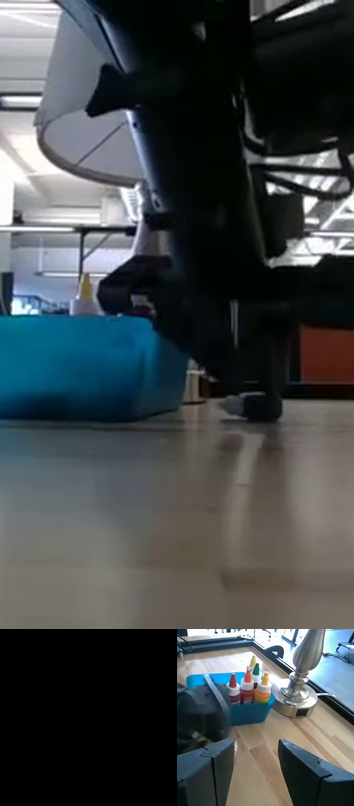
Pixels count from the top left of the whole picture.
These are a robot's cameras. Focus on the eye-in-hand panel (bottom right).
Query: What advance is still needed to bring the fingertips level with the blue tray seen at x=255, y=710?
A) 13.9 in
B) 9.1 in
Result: B
